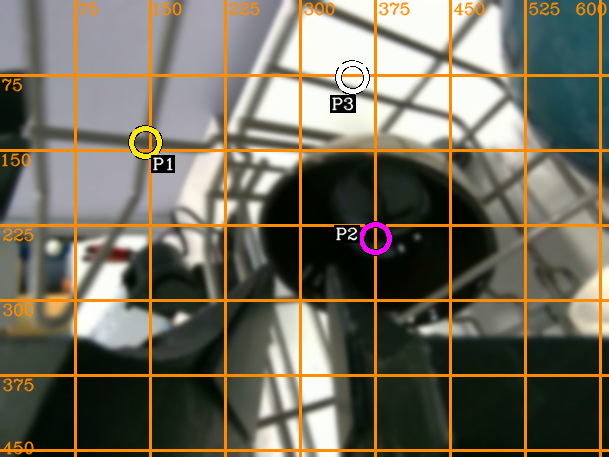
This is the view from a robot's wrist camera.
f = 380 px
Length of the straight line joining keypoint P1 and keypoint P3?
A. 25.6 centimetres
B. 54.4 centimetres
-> A.
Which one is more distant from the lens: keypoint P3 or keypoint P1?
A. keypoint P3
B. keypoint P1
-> A.
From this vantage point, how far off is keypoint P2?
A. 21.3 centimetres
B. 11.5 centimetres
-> A.
